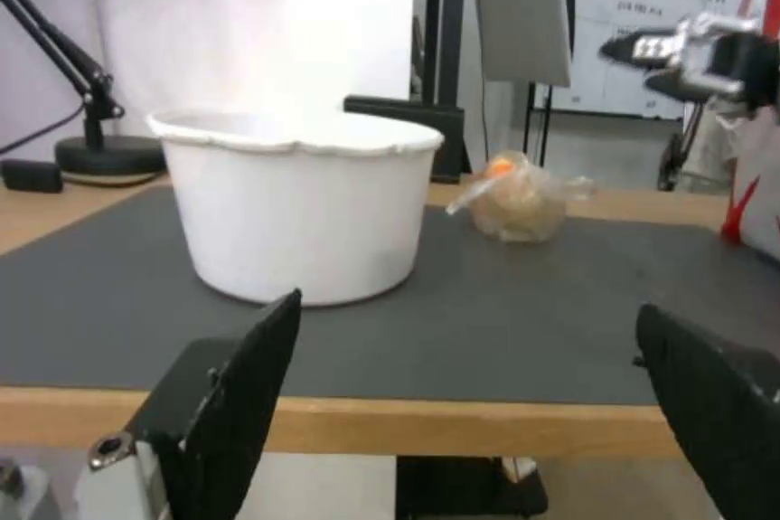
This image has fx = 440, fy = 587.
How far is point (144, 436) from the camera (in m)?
0.07
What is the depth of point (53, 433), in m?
0.23
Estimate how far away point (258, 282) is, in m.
0.31
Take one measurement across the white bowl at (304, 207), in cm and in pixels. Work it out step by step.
Real size ≈ 17.6 cm
Opposite edges: (179, 206), (422, 209)
Apparent size = √((422 - 179)² + (209 - 206)²) = 243 px
